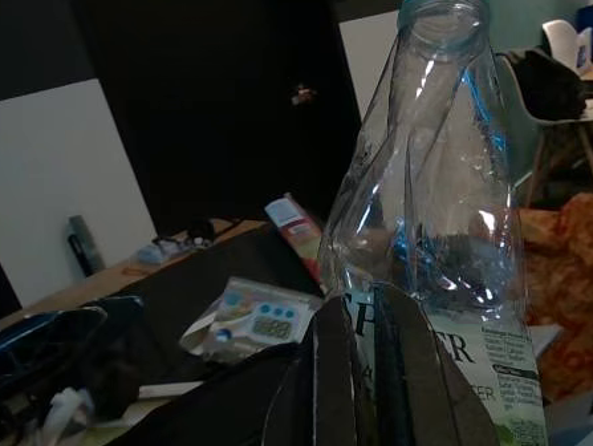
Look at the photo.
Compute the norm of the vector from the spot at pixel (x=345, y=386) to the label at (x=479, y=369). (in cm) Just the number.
4.2

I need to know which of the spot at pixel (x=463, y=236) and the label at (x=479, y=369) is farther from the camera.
spot at pixel (x=463, y=236)

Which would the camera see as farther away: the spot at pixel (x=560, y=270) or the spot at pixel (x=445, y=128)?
spot at pixel (x=560, y=270)

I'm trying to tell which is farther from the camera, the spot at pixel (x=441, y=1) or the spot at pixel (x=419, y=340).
spot at pixel (x=441, y=1)

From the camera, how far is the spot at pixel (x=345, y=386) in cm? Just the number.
7.8

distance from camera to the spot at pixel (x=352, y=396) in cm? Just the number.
7.7

